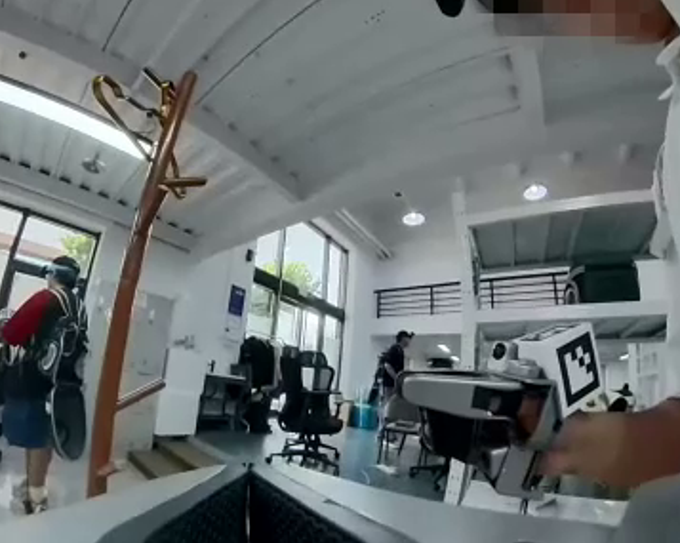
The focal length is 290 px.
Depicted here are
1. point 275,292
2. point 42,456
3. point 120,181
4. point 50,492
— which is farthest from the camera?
point 275,292

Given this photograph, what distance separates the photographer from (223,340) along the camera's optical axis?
12.934 feet

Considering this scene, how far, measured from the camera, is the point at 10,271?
184.1cm

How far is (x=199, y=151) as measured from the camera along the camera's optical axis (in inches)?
91.23

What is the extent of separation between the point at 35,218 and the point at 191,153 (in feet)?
7.325

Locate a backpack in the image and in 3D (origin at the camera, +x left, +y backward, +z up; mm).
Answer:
[40,382], at (1567, -913, -555)

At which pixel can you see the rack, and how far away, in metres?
(134, 288), 0.374 metres

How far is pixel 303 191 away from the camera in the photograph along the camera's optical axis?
275.6 cm

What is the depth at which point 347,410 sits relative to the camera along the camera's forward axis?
5.950m

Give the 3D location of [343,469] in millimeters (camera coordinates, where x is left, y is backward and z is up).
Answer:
(-137, -2353, -1813)

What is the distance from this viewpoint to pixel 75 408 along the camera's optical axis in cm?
106.7

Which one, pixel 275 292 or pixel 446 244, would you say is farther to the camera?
pixel 446 244

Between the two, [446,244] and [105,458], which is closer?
[105,458]

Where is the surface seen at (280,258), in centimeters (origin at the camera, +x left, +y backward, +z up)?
(115.0, -570.0, 28.1)

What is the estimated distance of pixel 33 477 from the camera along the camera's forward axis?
736 mm

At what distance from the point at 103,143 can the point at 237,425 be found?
3840 mm

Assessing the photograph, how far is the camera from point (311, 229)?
273.00 inches

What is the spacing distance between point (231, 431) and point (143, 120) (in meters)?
3.787

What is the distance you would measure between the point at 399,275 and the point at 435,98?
251.98 inches
